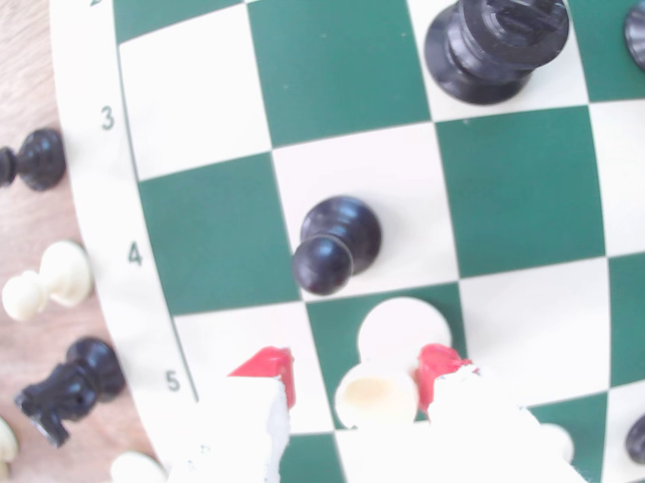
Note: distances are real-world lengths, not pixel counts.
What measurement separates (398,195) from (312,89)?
31 millimetres

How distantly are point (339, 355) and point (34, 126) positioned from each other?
110 millimetres

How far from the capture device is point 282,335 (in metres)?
0.136

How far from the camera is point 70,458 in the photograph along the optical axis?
165 millimetres

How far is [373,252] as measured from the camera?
124 mm

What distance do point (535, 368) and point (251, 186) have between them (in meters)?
0.083

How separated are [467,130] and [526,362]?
5.9 centimetres

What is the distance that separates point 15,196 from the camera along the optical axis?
0.144m

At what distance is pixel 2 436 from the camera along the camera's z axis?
0.542ft

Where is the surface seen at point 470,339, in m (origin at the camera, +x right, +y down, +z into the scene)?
(0.036, 0.024, 0.129)

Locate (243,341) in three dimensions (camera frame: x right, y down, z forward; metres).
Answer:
(-0.020, 0.026, 0.139)

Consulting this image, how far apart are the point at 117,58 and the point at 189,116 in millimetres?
28

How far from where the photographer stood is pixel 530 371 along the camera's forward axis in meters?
0.128

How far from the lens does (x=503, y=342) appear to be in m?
0.127

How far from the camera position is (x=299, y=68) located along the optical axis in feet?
0.397

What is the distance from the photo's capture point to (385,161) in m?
0.123

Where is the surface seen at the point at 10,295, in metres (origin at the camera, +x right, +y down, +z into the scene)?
(-0.080, 0.013, 0.116)

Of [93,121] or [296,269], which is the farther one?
[93,121]

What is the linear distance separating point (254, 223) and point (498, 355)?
6.7 centimetres

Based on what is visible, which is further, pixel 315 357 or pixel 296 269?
pixel 315 357
